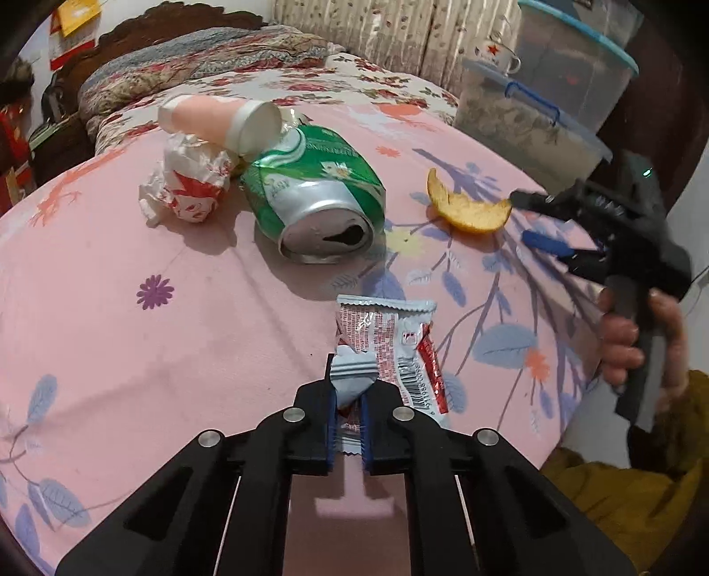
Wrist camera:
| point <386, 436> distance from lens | 7.4 cm |
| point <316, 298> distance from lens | 15.5 cm |
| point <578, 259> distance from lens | 20.1 cm |
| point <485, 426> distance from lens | 12.9 cm |
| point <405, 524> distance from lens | 9.3 cm |
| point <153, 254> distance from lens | 15.1 cm |
